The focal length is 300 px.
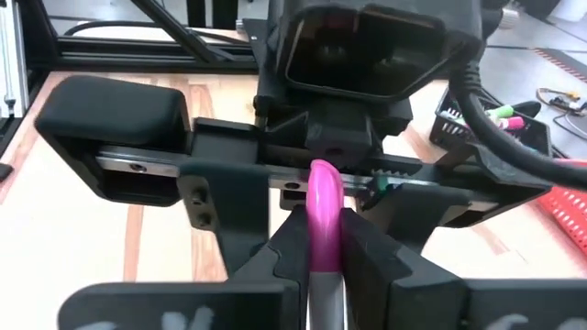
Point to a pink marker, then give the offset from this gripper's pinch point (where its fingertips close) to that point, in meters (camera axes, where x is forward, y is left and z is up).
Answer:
[323, 210], offset (-0.011, 0.001, 0.004)

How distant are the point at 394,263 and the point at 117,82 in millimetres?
100

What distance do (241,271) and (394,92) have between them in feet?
0.28

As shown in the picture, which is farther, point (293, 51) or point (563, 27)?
point (563, 27)

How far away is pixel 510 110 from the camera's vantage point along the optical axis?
441 millimetres

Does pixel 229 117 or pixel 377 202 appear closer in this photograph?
pixel 377 202

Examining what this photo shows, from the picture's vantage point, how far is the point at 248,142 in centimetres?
10.9

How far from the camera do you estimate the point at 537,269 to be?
0.32m

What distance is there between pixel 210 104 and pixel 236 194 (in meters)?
0.36

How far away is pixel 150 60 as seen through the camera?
1.494ft

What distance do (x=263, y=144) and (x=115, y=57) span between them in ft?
1.48

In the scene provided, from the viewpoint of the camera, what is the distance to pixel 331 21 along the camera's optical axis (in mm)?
83

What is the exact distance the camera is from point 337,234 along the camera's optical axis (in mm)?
96

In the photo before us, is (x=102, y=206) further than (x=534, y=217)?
No

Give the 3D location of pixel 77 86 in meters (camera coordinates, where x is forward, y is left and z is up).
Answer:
(0.095, 0.070, 0.026)

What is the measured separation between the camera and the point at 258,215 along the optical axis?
3.89 inches

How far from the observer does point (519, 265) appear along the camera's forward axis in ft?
1.05

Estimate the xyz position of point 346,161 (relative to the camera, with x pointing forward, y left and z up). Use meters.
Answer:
(0.119, -0.020, 0.002)
